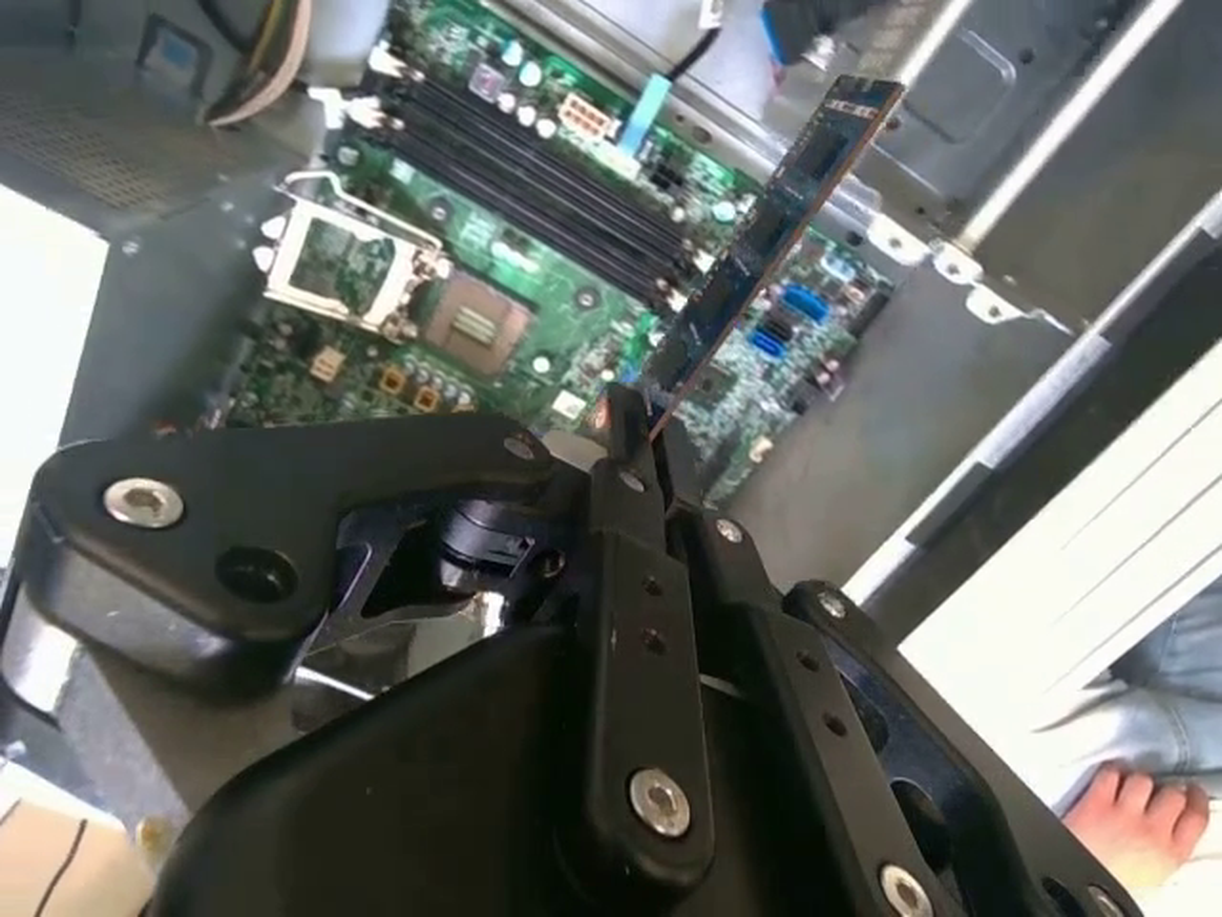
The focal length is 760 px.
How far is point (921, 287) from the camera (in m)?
0.334
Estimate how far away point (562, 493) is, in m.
0.117
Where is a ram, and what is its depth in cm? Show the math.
Position in the image: (774, 218)
Edges: (661, 384), (875, 79)
Size in pixels = sqrt((875 - 661)**2 + (384 - 79)**2) = 373 px
Actual size ~ 6.7 cm
Distance from the camera = focal length * actual size / size in pixels = 760 * 6.7 / 373 = 13.7 cm
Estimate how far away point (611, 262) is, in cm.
33.6
